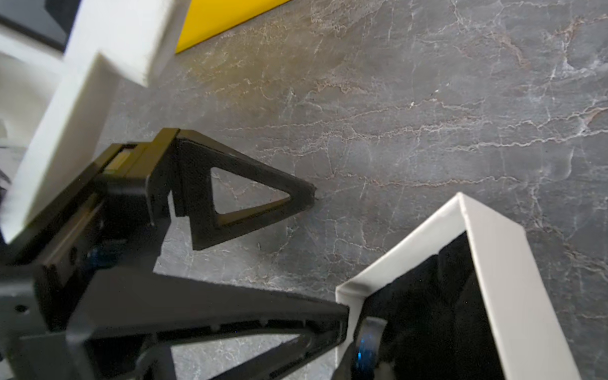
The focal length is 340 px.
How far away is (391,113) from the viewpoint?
0.202 metres

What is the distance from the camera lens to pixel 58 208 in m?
0.131

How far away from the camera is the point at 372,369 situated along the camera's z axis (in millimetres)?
88

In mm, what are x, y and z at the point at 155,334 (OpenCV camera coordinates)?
(-39, 37, 99)

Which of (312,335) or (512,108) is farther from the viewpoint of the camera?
(512,108)

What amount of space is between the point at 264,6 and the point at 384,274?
0.867ft

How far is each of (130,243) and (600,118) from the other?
0.205 metres

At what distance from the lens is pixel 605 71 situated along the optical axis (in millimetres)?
136

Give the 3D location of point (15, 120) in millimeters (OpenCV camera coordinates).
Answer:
(-93, -21, 130)

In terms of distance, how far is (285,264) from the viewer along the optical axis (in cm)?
21.6

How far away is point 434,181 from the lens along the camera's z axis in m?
0.171

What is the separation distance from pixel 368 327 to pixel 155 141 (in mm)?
143

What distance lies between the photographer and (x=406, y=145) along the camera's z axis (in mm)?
189

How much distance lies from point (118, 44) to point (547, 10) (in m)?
0.193

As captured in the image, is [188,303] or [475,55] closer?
[188,303]

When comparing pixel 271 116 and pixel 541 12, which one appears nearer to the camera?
pixel 541 12

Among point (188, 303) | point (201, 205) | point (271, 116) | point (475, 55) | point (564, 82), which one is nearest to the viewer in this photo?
point (188, 303)

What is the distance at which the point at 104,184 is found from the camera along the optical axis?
0.488 ft

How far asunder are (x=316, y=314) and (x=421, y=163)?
0.331ft

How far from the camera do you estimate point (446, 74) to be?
0.612 feet

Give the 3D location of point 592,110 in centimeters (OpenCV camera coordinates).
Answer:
(12.9, -3.3, 13.5)

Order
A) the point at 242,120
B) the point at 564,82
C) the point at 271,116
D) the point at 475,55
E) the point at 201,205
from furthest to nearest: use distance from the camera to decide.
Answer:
the point at 242,120, the point at 271,116, the point at 201,205, the point at 475,55, the point at 564,82

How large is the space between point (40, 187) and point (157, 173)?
49 millimetres
